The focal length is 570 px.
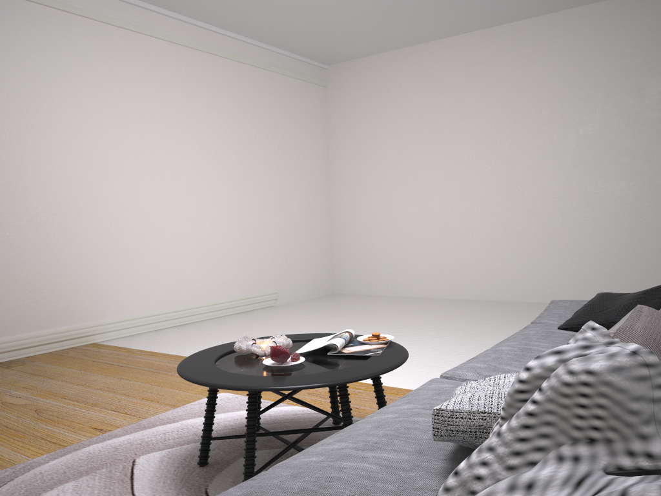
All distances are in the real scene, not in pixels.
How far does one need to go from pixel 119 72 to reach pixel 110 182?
1044mm

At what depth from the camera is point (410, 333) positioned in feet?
16.6

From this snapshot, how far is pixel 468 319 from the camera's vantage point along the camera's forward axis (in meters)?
5.64

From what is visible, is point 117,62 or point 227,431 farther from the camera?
point 117,62

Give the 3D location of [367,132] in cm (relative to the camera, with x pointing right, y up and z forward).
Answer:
(19, 156, 772)

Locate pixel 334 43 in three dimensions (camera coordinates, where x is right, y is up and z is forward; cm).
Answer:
(-24, 253, 705)

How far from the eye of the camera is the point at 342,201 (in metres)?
8.02

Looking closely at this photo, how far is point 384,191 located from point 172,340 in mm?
3580

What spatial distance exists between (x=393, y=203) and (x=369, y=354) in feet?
17.6

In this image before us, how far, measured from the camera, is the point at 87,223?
5.10 m

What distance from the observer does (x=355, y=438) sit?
1.40 m

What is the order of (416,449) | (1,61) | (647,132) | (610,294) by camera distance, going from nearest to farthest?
(416,449) → (610,294) → (1,61) → (647,132)

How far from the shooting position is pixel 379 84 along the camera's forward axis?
7577mm

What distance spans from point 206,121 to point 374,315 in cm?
279

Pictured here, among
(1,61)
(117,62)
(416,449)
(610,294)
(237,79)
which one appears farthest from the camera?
(237,79)

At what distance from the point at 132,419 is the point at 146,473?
0.78 meters

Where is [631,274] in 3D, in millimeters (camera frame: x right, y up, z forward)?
(2919, -268, 5998)

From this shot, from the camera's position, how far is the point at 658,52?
18.9ft

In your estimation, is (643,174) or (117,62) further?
(643,174)

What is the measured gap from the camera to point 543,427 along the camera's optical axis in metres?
0.59

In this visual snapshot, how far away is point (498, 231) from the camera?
22.2 ft

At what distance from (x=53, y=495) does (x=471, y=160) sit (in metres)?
5.78

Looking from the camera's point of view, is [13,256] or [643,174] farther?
[643,174]
